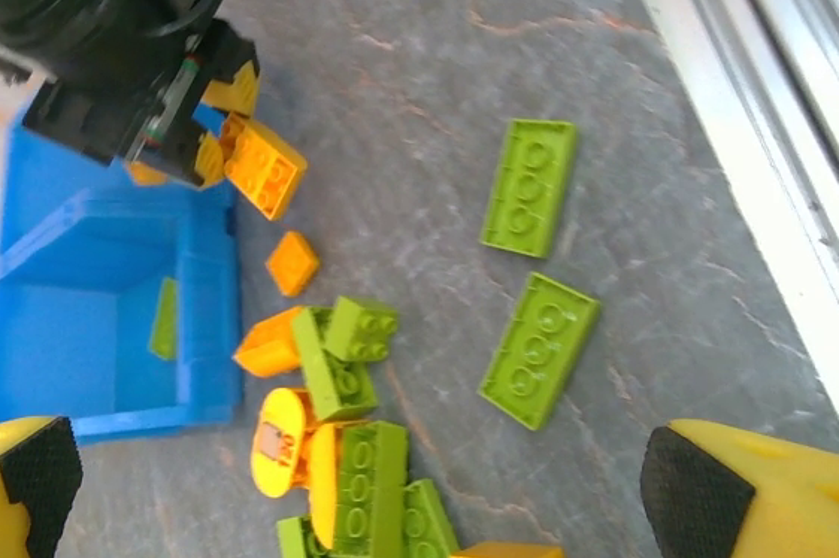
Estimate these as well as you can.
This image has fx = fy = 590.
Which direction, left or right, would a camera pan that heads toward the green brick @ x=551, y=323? right
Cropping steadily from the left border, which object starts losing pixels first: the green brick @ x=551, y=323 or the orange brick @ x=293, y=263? the orange brick
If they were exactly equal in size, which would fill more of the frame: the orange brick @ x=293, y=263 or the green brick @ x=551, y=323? the green brick
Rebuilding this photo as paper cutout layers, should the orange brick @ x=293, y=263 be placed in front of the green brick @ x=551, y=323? no
